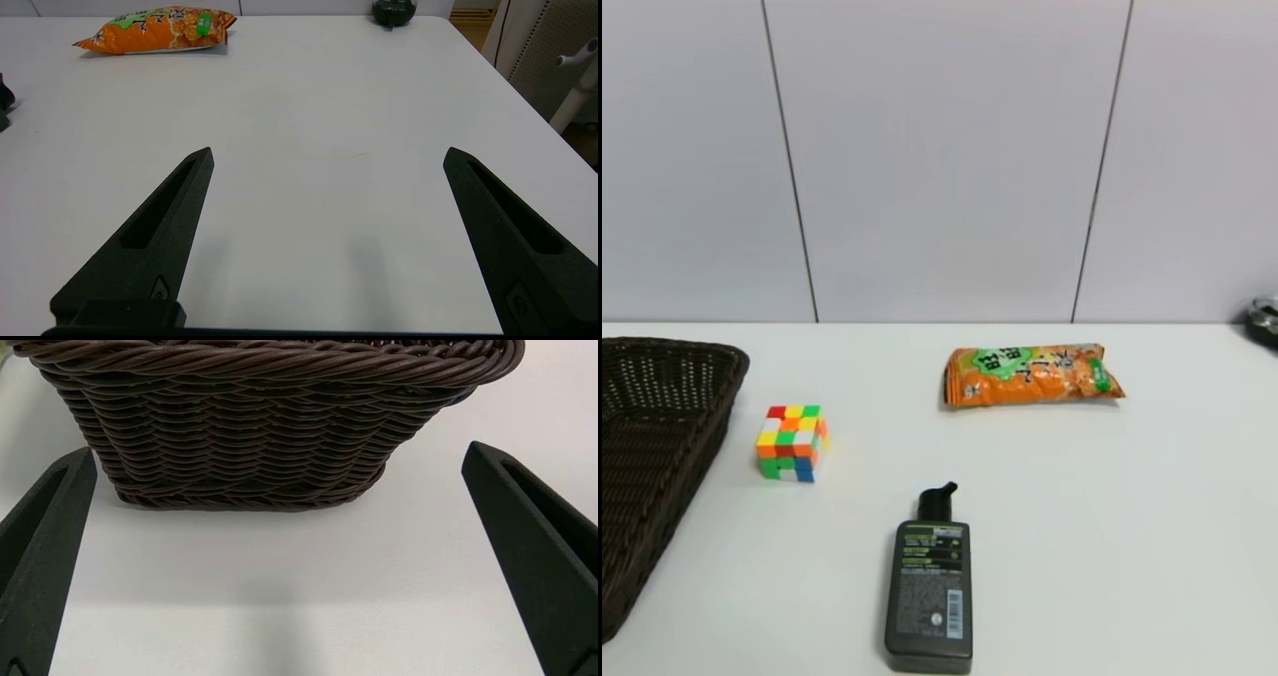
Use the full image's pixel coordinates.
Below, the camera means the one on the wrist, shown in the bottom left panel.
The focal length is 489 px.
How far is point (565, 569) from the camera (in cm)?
8.1
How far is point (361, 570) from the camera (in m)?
0.221
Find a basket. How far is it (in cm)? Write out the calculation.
Position in the image: (257, 357)
Opposite edges: (29, 357), (522, 357)
Size in pixels = 522 - 29 = 493 px
Physical size ≈ 17.0 cm
Distance = focal length × physical size / size in pixels = 489 × 17.0 / 493 = 16.9 cm
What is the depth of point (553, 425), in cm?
30.2
